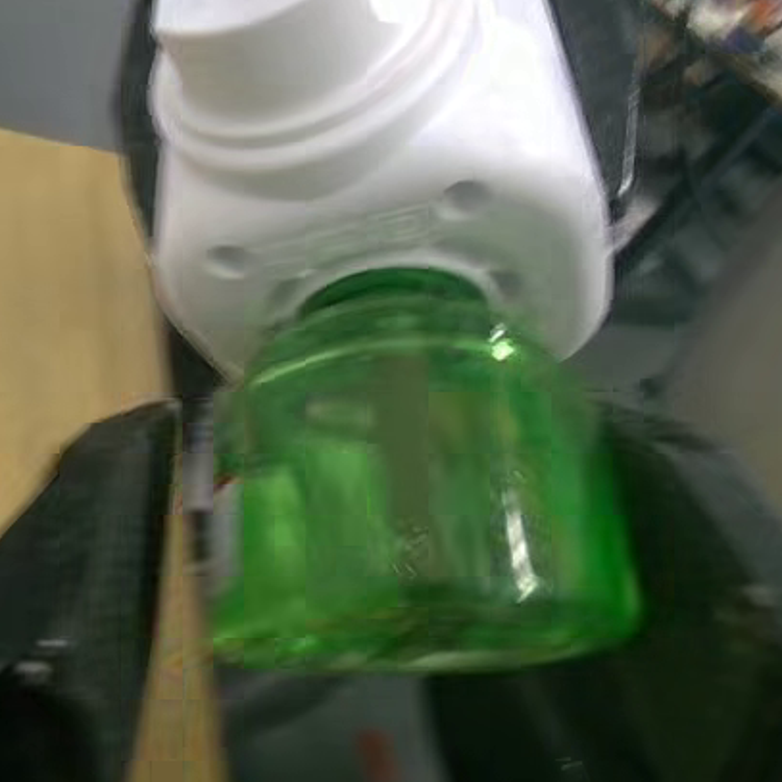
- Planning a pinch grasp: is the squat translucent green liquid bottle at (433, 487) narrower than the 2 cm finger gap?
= no
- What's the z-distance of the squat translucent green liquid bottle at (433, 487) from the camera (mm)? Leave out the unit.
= 68
